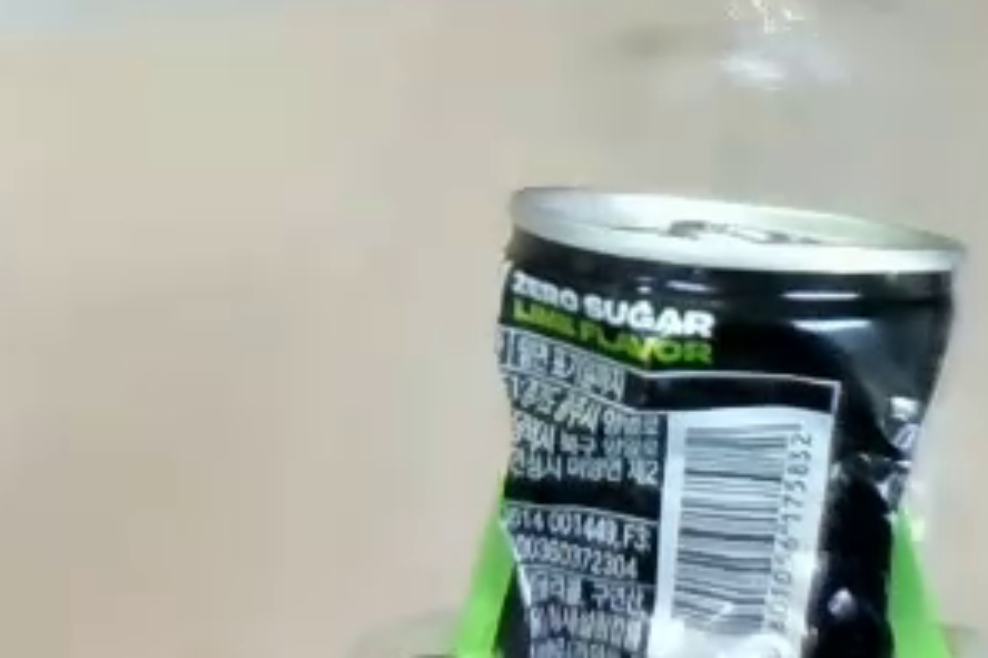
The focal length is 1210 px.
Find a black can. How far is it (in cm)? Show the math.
Position in the image: (719, 365)
Edge pixels: (516, 560), (884, 601)
Apparent span = √((884 − 516)² + (601 − 560)²) = 370 px
Actual span ≈ 4.0 cm
Distance from the camera = focal length × actual span ÷ apparent span = 1210 × 4.0 ÷ 370 = 13.1 cm
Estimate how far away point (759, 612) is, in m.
0.12
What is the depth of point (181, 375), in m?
0.38
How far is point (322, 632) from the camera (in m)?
0.38
